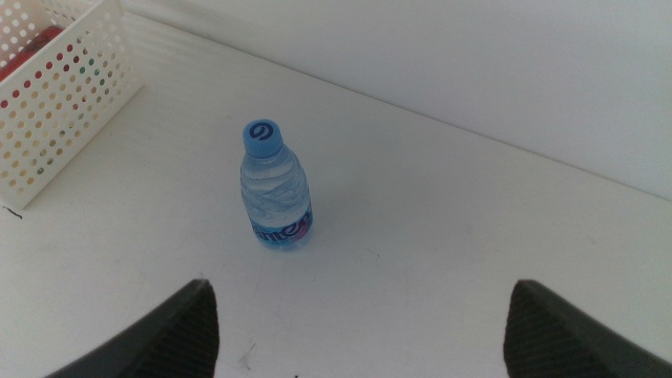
Estimate where the bottle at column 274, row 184 is relative to the camera in 3D, returning x, y, z in centimetres with axes x forward, y right, z up.
(42.5, -5.5, 0.4)
